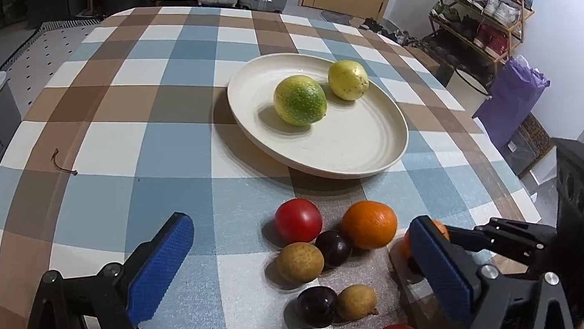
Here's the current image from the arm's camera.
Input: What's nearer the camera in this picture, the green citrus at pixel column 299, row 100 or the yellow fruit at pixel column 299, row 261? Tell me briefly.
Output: The yellow fruit, by the look of it.
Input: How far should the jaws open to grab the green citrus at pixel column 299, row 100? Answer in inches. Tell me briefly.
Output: The green citrus at pixel column 299, row 100: about 1.9 in.
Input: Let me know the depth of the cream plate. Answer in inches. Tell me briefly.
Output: The depth is 10.9 in.
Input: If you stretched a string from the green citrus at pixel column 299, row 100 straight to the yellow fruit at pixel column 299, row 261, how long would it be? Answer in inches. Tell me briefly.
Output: I get 5.5 in.
